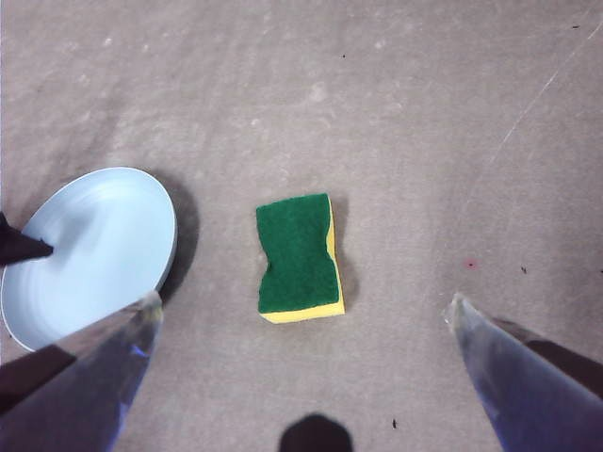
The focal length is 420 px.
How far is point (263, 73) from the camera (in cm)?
49.6
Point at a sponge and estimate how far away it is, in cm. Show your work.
Pixel: (299, 257)
Opposite edges: (287, 199), (303, 319)
Apparent span = sqrt((303 - 287)^2 + (319 - 199)^2) = 121 px
Real span: about 10.3 cm
Distance from the camera = focal length * real span / apparent span = 420 * 10.3 / 121 = 35.8 cm
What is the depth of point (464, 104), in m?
0.397
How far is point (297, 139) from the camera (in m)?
0.438
